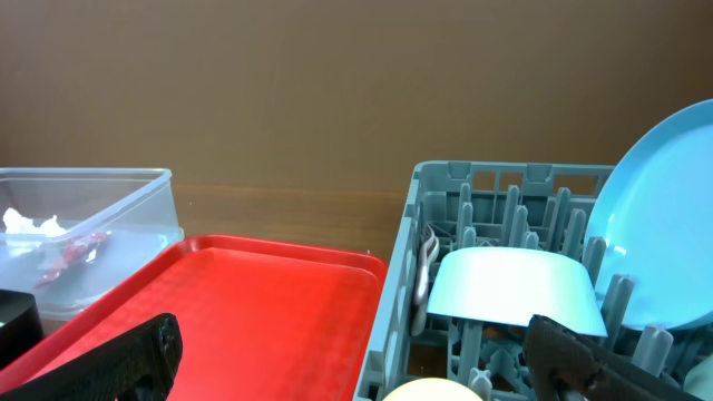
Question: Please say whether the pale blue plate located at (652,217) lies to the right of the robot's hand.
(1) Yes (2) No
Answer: 1

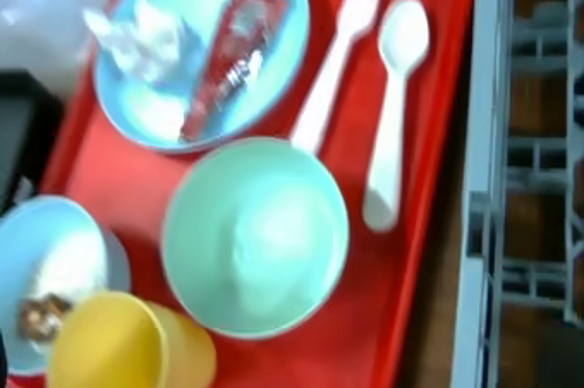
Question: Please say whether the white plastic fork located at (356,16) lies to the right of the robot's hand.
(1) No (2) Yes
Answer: 2

